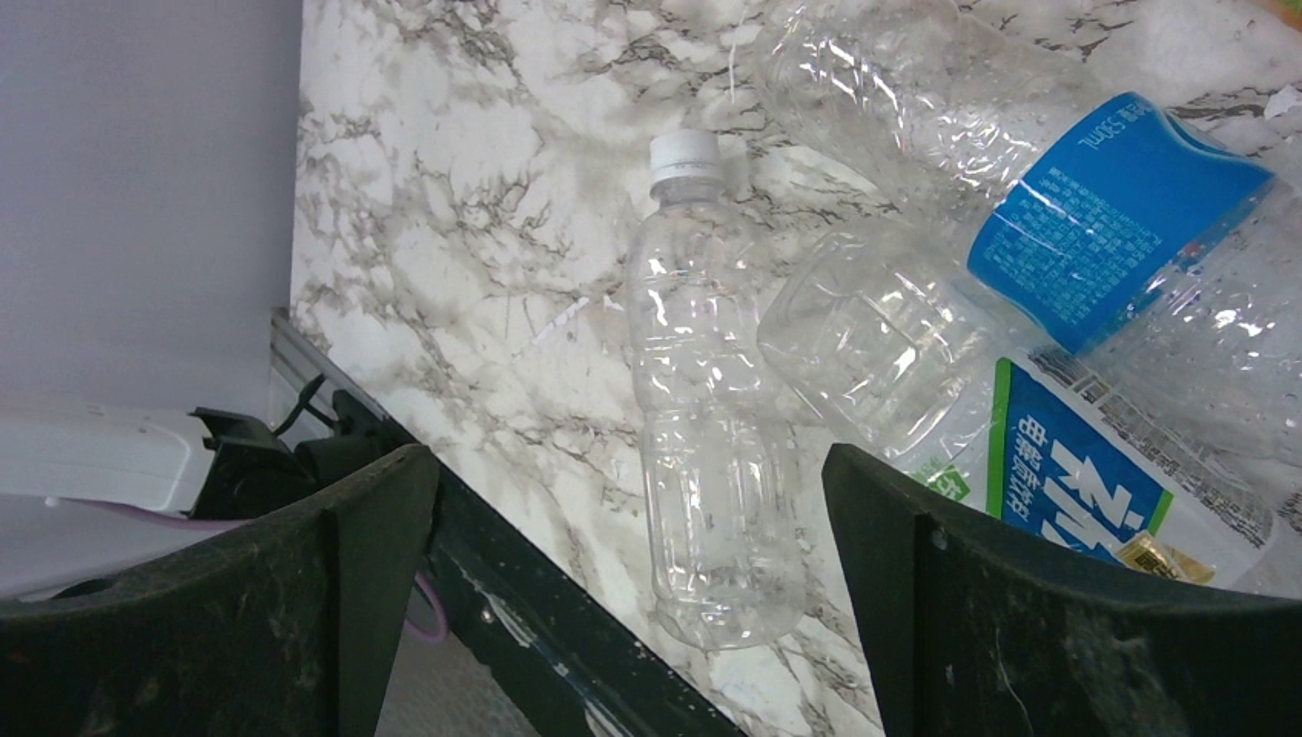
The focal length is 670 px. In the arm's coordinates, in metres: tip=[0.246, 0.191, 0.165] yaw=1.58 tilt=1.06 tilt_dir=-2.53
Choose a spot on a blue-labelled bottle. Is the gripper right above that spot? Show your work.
Blue-labelled bottle: pixel (1106, 200)
Going straight down, the gripper lands at: (832, 414)
Error right in the picture ~ 0.074 m
Error up in the picture ~ 0.058 m
Picture right, in the arm's axes = (cos(yaw), sin(yaw)) = (cos(1.58), sin(1.58)) = (-0.009, 1.000)
Picture up, in the arm's axes = (-sin(yaw), cos(yaw)) = (-1.000, -0.009)
Move = error right * picture right + error up * picture up = 0.074 * (-0.009, 1.000) + 0.058 * (-1.000, -0.009) = (-0.059, 0.073) m
Goal = tip + move = (0.246, 0.191) + (-0.059, 0.073) = (0.187, 0.264) m
Distance to move = sqrt((-0.059)**2 + 0.073**2) = 0.094 m
Lined up (within 0.02 m)? 0.094 >= 0.02, so no
